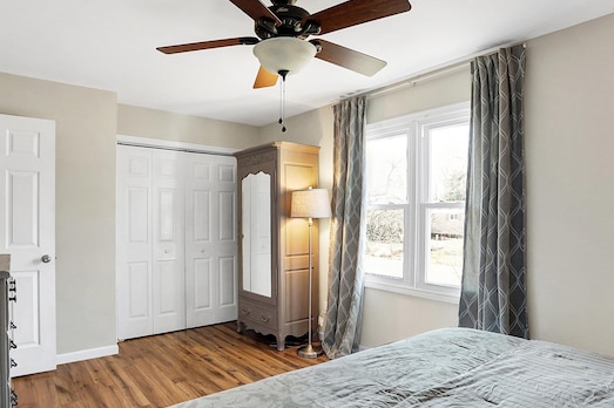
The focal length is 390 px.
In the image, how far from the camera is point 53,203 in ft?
10.3

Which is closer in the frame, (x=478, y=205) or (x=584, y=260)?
(x=584, y=260)

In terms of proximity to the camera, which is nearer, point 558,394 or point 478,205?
point 558,394

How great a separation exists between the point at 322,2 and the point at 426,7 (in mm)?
586

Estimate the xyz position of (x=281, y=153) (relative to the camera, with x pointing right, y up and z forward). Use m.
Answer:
(-0.26, 0.51, 3.89)

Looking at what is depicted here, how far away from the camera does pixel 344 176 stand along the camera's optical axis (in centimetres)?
377

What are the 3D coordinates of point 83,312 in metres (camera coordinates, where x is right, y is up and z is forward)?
(-2.03, -0.99, 3.41)

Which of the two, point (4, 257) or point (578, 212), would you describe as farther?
point (578, 212)

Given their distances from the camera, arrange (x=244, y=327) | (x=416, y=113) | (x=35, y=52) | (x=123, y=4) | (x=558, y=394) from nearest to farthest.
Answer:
(x=558, y=394) → (x=123, y=4) → (x=35, y=52) → (x=416, y=113) → (x=244, y=327)

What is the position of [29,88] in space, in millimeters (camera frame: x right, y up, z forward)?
(-2354, 982, 3179)

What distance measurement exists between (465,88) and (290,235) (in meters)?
2.01

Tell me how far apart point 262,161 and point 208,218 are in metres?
1.10

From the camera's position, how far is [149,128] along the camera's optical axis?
163 inches

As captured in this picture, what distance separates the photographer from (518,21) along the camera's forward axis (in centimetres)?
243

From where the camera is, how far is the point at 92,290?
3453mm

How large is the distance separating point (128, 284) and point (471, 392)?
3.62m

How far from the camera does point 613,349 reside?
2284 mm

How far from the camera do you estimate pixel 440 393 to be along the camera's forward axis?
1.40 meters

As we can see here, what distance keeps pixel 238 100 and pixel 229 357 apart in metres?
2.50

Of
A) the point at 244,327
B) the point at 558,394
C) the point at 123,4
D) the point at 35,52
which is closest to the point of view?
the point at 558,394

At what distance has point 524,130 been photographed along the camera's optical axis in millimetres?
2683

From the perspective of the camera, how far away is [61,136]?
3.32 metres

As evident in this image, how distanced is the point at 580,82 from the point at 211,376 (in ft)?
10.8
